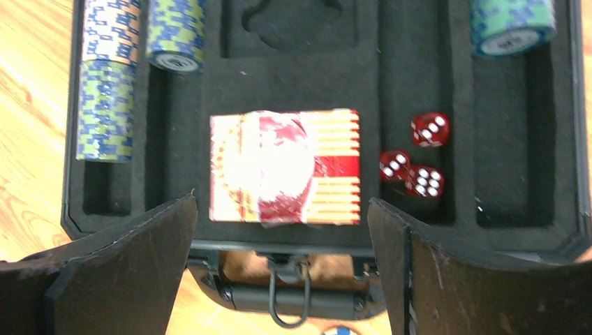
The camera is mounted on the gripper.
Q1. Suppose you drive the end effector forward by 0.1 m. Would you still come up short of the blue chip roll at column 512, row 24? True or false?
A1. false

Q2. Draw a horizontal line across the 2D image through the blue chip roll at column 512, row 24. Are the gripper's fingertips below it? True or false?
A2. true

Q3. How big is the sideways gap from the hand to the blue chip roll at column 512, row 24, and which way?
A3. right 121 mm

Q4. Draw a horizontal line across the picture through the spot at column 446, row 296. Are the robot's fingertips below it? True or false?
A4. false

